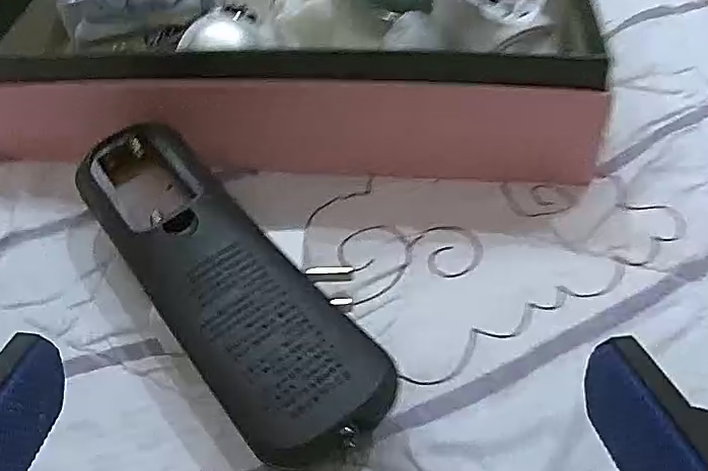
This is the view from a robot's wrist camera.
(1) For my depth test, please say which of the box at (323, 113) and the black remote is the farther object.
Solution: the box
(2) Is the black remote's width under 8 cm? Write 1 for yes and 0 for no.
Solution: 1
